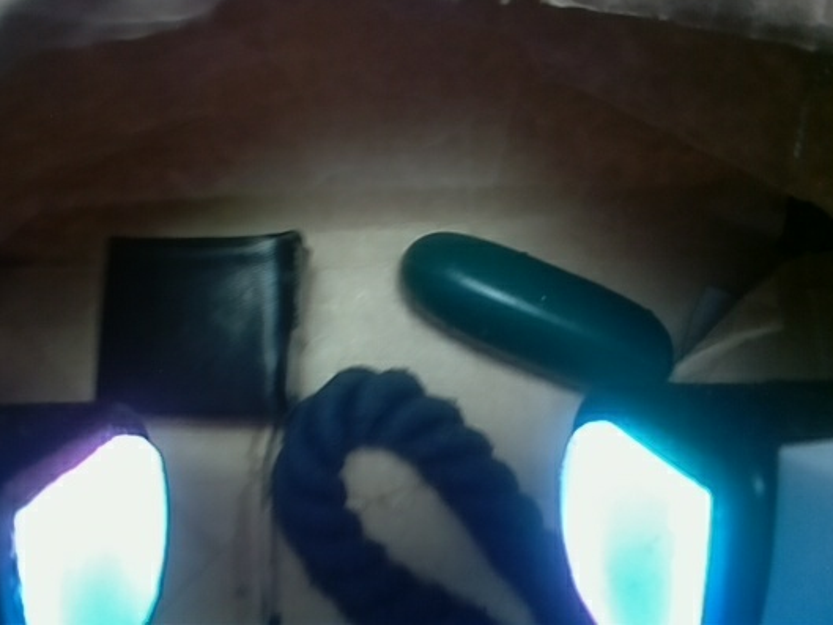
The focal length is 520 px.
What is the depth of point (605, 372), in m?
0.124
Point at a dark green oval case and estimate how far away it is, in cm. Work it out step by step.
Pixel: (534, 310)
Edge pixels: (404, 258), (670, 372)
Apparent size = sqrt((670 - 404)^2 + (372 - 258)^2) = 289 px
Physical size: about 7.2 cm
Depth = focal length * physical size / apparent size = 520 * 7.2 / 289 = 13.0 cm
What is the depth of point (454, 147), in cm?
14.8
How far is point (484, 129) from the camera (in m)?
0.149
